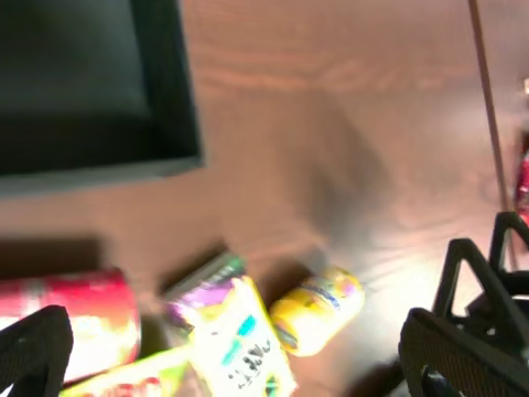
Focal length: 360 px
Query: Operator question: is the container at pixel x=310, y=314 on the right of the gripper? Answer yes or no.
Result: Yes.
Query: From the tips of the fingers, how far is it to the green packet at pixel x=148, y=378, in m? Tell me briefly.
Result: I estimate 0.223 metres.
Query: What's the camera's distance to the container at pixel x=310, y=314, in m? Tell me briefly.
Result: Maybe 0.341 metres.
